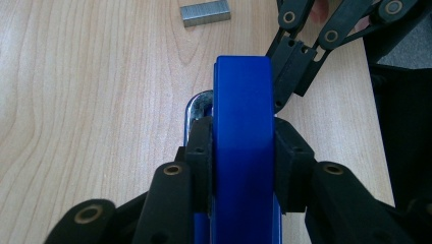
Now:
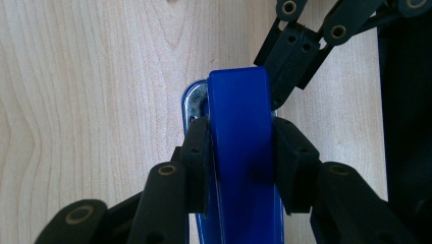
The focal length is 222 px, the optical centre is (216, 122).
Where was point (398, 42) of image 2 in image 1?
[391, 95]
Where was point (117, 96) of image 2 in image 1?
[126, 99]
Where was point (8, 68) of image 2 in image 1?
[34, 67]
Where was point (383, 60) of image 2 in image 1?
[379, 111]
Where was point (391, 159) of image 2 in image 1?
[400, 203]
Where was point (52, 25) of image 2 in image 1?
[84, 38]
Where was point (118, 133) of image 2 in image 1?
[118, 134]
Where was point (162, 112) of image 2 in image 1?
[165, 118]
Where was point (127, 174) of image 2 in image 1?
[118, 176]
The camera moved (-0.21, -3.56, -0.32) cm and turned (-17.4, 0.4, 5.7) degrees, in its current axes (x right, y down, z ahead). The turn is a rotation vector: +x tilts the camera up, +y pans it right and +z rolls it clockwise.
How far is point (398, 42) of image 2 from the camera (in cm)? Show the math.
In image 1: (391, 95)
Lens distortion: small
Corrected for the turn = (391, 95) rotated by (17.4, -0.4, -5.7) degrees = (399, 2)
Parallax in y = 2 - 42 = -40 px
Pixels from centre = 2 - 122 = -120 px
Depth = (focal length · move down - pixels from centre · move ahead) / parallax = (222 · (-3.56) - (-120) · (-0.32)) / (-40) = (-790.32 - 38.4) / (-40) = -828.72 / (-40) = 20.7 cm
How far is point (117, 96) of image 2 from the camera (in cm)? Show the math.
In image 1: (126, 99)
Lens distortion: small
Corrected for the turn = (126, 99) rotated by (17.4, -0.4, -5.7) degrees = (112, 37)
Parallax in y = 37 - 96 = -59 px
Pixels from centre = 37 - 122 = -85 px
Depth = (focal length · move down - pixels from centre · move ahead) / parallax = (222 · (-3.56) - (-85) · (-0.32)) / (-59) = (-790.32 - 27.2) / (-59) = -817.52 / (-59) = 13.9 cm
